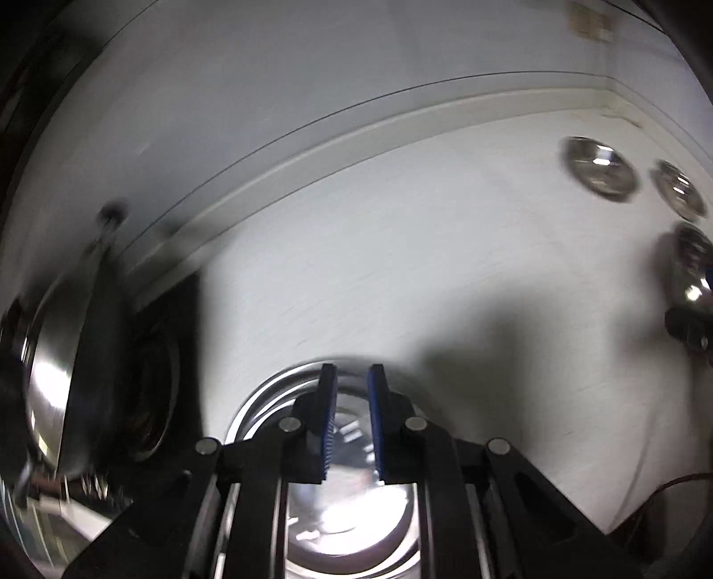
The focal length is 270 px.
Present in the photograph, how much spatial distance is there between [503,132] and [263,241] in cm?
40.7

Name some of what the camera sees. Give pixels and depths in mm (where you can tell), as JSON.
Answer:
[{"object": "dark wok", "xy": [48, 379]}, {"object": "black stove", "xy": [164, 356], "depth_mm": 273}]

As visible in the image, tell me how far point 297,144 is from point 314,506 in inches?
15.45

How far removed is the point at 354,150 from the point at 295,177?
94 millimetres

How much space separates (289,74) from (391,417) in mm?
318

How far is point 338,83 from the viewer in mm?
246

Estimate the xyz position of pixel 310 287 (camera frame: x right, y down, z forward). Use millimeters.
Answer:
(-43, -13, 280)

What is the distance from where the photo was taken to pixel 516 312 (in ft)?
0.67

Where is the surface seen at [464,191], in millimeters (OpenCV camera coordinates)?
(131, -128, 285)

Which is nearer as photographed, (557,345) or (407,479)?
(407,479)

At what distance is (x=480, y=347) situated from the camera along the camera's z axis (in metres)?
0.20

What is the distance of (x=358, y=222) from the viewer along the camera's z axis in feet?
1.00

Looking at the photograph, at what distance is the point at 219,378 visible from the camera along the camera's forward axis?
25.7cm

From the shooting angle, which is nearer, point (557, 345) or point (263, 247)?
point (557, 345)

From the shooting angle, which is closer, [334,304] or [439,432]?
[439,432]

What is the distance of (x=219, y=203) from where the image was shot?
34.1 cm

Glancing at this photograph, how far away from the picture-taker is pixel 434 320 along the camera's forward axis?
0.22 metres

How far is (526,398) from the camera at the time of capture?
0.551ft
